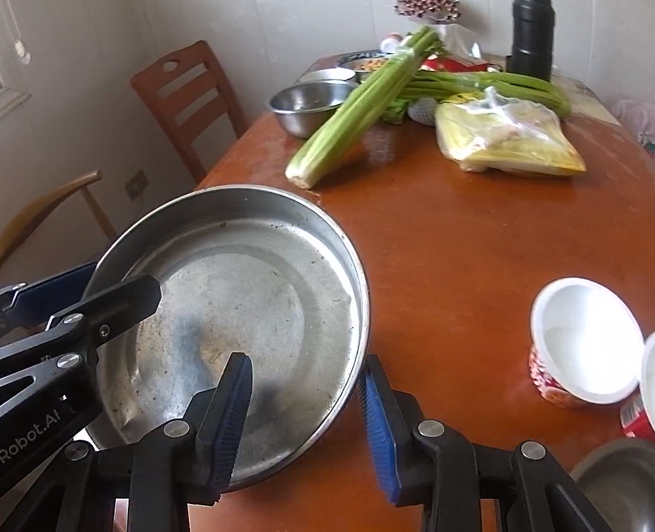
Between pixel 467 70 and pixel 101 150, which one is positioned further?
pixel 101 150

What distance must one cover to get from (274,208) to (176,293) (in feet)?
0.20

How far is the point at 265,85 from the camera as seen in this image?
116.7 centimetres

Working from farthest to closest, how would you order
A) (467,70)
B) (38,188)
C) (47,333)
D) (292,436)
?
(38,188)
(467,70)
(292,436)
(47,333)

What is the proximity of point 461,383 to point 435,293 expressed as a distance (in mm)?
91

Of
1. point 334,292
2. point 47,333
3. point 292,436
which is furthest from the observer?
point 334,292

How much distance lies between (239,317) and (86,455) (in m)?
0.09

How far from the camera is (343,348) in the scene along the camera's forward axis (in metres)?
0.13

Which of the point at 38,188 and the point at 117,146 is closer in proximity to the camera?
the point at 38,188

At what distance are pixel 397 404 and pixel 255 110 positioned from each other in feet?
4.50

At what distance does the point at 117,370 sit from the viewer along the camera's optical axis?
134 millimetres

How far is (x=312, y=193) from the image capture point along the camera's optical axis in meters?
0.44

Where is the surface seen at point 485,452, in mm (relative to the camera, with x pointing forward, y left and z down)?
(71, -40, 46)

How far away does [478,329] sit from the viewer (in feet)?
0.90

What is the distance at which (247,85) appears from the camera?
3.861ft

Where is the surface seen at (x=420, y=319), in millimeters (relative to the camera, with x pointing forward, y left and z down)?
(291, -81, 46)

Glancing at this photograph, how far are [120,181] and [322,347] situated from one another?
122.8 centimetres

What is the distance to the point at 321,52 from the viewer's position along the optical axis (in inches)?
40.79

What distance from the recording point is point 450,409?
232mm

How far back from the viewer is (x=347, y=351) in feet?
0.41

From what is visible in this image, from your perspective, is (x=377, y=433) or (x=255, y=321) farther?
(x=255, y=321)

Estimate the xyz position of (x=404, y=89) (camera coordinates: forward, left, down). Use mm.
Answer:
(502, -129, -287)

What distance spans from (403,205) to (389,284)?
0.12 m
